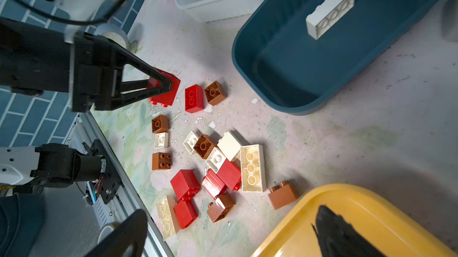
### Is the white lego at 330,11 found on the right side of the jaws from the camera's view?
yes

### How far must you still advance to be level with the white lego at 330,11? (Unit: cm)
Looks like 21.1 cm.

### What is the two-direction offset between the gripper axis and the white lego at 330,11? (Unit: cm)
Go 14.4 cm right and 10.5 cm up.

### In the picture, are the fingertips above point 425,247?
Yes.

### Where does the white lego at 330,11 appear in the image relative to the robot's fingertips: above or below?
In the image, the white lego at 330,11 is above the robot's fingertips.

